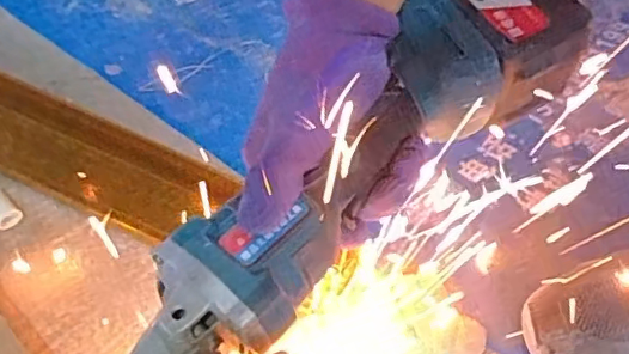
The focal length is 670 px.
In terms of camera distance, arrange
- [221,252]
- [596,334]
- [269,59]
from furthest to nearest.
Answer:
[269,59] → [596,334] → [221,252]

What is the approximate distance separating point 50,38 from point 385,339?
0.468 m

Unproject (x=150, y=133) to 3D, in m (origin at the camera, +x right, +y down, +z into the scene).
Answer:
(-0.140, -0.036, 0.587)

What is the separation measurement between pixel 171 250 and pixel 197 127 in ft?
0.948

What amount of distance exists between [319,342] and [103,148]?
238 mm

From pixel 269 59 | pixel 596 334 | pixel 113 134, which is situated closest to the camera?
pixel 596 334

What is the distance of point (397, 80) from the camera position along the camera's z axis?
1.312ft

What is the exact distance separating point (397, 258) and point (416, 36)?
0.166 metres

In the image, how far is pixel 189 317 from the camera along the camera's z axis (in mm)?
312

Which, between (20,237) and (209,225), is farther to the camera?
(20,237)

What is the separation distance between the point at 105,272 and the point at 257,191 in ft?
0.687

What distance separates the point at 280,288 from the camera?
1.080ft

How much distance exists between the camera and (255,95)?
0.644m

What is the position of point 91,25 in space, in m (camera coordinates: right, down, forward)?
(-0.228, -0.154, 0.718)

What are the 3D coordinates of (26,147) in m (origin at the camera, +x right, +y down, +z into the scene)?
(-0.227, -0.022, 0.547)

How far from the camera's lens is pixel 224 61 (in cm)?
67.8

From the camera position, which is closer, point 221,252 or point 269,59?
point 221,252

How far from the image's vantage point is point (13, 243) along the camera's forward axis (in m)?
0.512

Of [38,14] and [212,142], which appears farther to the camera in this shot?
[38,14]

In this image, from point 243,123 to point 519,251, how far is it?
266 millimetres

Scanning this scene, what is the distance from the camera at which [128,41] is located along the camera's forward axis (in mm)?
702

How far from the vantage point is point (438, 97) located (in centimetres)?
39.4

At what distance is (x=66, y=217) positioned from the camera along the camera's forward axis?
0.527 metres
